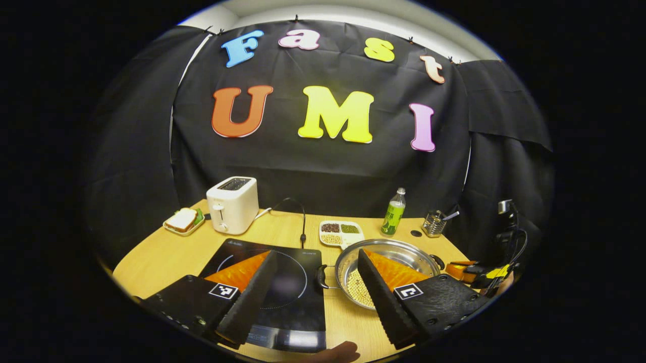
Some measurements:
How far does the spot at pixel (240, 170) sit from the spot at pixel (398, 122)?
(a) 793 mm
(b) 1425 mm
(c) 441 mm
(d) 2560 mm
a
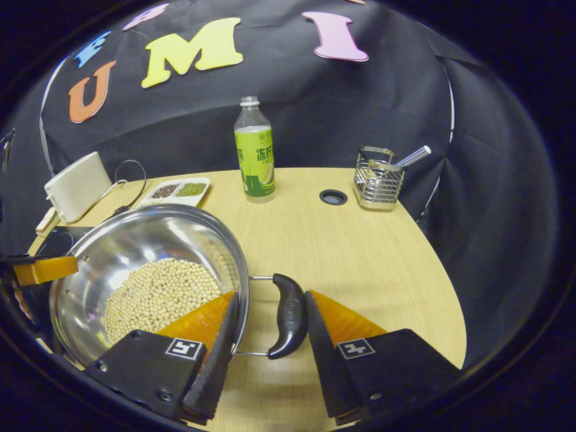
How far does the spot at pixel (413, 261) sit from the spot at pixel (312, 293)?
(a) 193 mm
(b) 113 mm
a
